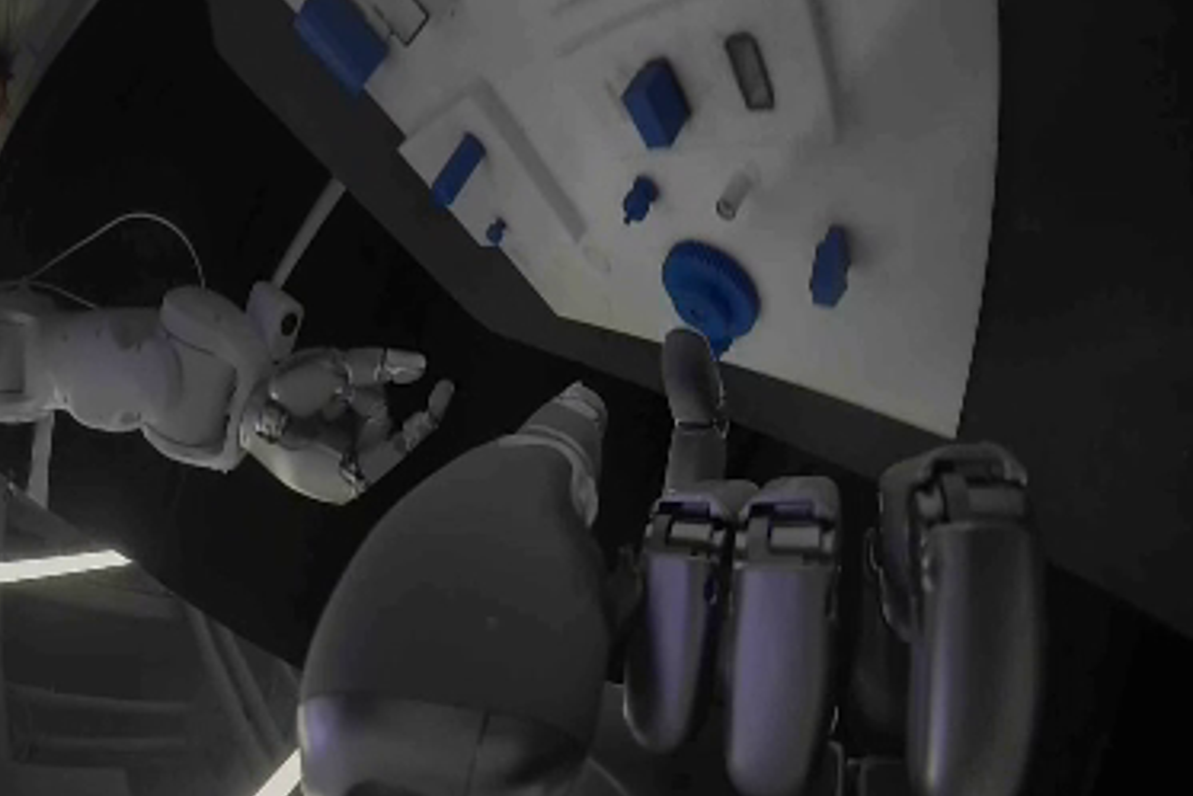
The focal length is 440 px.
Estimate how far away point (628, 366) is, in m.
0.499
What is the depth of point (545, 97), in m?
0.201
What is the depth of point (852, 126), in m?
0.122
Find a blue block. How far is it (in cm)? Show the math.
Location: (657, 103)
Endpoints: (640, 71), (674, 139)
Apparent size = √((674 − 640)² + (139 − 71)²) = 76 px
Actual size ≈ 2.4 cm
Distance from the camera = focal length × actual size / apparent size = 440 × 2.4 / 76 = 13.9 cm
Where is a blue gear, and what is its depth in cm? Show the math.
Location: (711, 292)
Endpoints: (671, 249), (747, 331)
Apparent size = √((747 − 671)² + (331 − 249)²) = 112 px
Actual size ≈ 6.0 cm
Distance from the camera = focal length × actual size / apparent size = 440 × 6.0 / 112 = 23.6 cm
